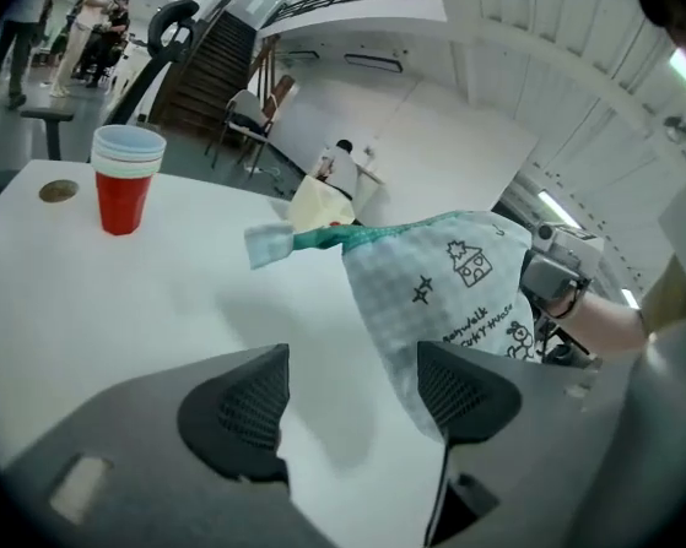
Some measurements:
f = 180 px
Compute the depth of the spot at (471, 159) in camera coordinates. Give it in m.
About 1.78 m

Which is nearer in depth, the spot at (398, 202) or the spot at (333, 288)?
The spot at (333, 288)

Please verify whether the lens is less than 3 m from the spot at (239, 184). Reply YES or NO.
YES

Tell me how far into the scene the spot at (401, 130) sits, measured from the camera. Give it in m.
About 2.16 m

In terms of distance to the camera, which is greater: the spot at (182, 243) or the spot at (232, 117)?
The spot at (232, 117)

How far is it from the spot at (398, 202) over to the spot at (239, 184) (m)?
About 1.98 m

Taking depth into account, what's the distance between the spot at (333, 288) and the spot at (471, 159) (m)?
About 2.65 m

